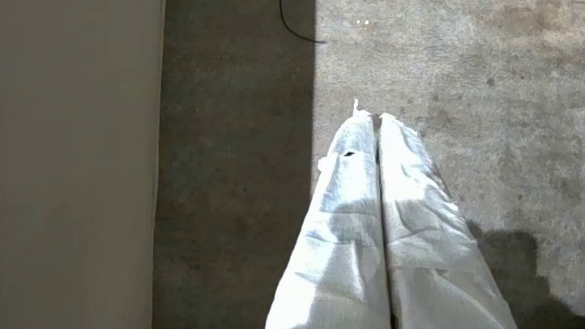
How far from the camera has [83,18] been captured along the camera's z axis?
280 mm

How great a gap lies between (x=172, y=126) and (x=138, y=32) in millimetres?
246

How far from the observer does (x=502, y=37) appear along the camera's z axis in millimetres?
584

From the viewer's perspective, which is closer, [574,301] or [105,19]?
[105,19]

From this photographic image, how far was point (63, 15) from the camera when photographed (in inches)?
10.15

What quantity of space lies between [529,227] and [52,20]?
0.53 metres

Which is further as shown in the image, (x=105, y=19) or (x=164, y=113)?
(x=164, y=113)

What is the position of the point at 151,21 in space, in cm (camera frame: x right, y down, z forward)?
(-10.5, -10.7, 40.0)

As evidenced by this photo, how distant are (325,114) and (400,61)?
0.345 ft

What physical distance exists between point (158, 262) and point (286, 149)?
194mm

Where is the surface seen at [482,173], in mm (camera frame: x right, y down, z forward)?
(218, 10, 589)

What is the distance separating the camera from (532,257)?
1.928ft

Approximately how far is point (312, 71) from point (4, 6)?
1.363ft

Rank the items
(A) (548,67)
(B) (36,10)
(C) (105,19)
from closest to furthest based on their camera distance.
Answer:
(B) (36,10)
(C) (105,19)
(A) (548,67)

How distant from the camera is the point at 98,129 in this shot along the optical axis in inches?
12.20

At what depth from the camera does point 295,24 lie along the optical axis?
1.969 ft

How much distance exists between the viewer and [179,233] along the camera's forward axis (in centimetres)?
61.1

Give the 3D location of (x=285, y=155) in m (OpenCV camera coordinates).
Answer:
(-0.007, -0.010, 0.603)

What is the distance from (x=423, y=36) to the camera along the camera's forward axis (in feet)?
1.94

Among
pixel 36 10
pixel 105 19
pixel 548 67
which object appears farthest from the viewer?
pixel 548 67

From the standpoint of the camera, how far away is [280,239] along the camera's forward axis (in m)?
0.60

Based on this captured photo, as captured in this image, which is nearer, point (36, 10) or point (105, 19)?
point (36, 10)

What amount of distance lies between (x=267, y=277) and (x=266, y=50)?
260 mm
